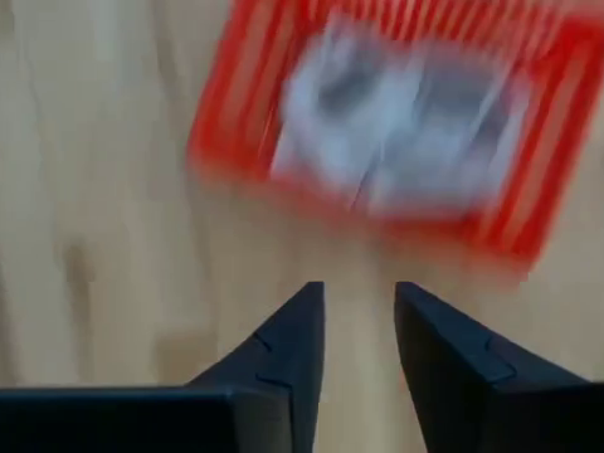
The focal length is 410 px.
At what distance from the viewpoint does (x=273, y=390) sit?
0.180 ft

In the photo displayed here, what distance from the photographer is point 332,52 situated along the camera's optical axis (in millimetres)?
212

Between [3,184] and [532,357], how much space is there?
0.318 m

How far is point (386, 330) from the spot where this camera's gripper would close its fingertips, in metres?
0.136

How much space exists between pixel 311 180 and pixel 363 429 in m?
0.151

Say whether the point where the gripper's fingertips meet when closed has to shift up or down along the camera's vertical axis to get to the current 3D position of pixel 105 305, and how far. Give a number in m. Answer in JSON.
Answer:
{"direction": "down", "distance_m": 0.032}

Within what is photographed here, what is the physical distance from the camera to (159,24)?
251 millimetres

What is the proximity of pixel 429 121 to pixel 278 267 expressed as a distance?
0.118 m

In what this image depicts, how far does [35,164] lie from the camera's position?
0.271m

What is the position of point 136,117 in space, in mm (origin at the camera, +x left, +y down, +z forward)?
(101, -67, 257)

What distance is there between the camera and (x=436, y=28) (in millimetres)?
203

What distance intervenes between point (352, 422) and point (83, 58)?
27.8 cm

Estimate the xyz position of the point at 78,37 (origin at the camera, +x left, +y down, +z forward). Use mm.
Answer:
(139, -118, 260)

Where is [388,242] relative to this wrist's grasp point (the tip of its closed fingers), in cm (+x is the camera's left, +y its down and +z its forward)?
(-3.2, -1.0, 12.3)

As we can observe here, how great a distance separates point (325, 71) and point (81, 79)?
159mm

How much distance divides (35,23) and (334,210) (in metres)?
0.221

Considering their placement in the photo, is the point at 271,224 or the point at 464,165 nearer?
the point at 464,165

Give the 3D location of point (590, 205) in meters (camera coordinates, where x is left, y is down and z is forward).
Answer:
(-0.158, -0.011, 0.212)

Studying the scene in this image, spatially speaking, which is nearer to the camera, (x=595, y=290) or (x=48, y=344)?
(x=595, y=290)

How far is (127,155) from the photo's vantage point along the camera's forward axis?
10.20 inches

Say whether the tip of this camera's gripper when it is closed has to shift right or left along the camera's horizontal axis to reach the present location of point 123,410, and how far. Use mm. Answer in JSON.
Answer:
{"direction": "left", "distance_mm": 33}

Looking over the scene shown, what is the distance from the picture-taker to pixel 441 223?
211mm

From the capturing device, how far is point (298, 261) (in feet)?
0.796

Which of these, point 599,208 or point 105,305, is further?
point 105,305

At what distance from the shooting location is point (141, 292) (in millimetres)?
262
